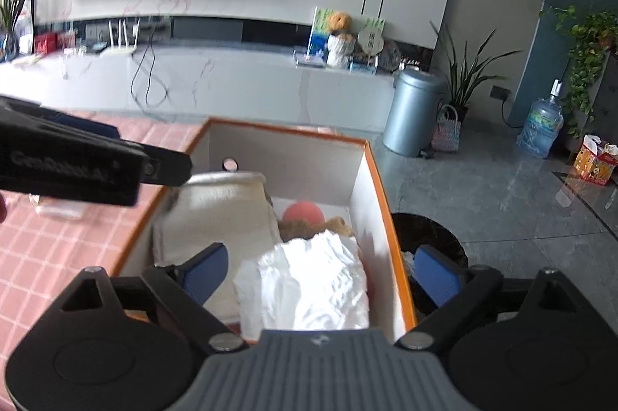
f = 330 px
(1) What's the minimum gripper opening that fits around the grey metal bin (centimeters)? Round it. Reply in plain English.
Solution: About 23 cm, judging by the image.
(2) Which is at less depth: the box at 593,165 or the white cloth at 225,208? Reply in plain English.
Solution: It looks like the white cloth is nearer.
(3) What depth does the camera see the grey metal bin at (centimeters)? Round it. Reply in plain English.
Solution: Approximately 153 cm.
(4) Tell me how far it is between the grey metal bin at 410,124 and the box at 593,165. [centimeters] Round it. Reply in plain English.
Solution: About 162 cm.
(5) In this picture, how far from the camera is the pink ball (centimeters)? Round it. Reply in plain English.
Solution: Estimated at 38 cm.
